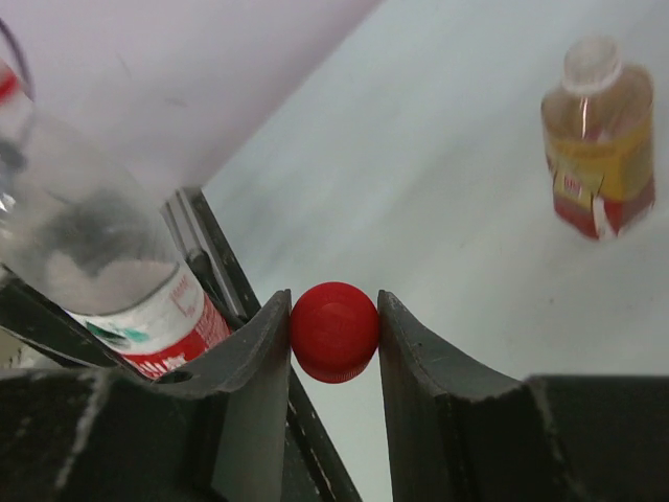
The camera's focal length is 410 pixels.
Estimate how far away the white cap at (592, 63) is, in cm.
23.7
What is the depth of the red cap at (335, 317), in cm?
12.7
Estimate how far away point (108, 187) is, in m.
0.160
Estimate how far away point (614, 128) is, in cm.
25.2
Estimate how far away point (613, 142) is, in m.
0.257
